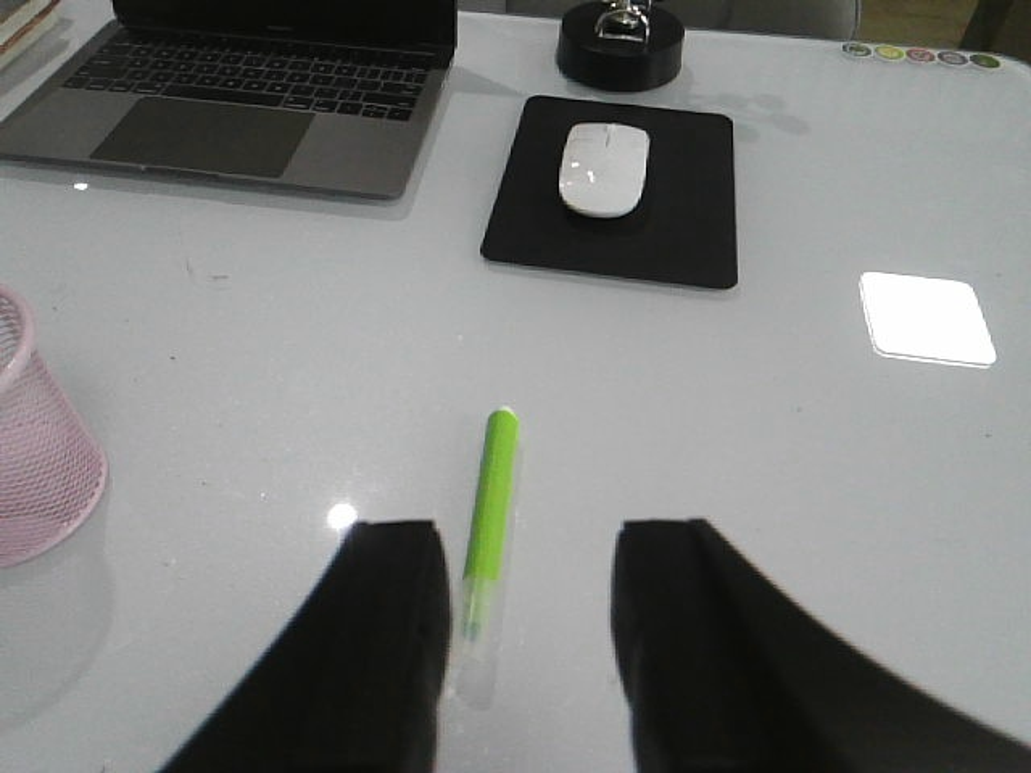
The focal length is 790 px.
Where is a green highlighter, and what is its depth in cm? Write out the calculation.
Location: (485, 551)
Edges: (473, 643), (503, 408)
Span in the image = √((503 - 473)² + (643 - 408)²) = 237 px
Physical span ≈ 12.0 cm
Depth = focal length × physical span / span in the image = 790 × 12.0 / 237 = 40.0 cm
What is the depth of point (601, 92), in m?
0.660
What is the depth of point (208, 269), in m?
0.498
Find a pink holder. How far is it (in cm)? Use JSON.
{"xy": [52, 462], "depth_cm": 34.9}
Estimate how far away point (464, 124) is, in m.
0.619
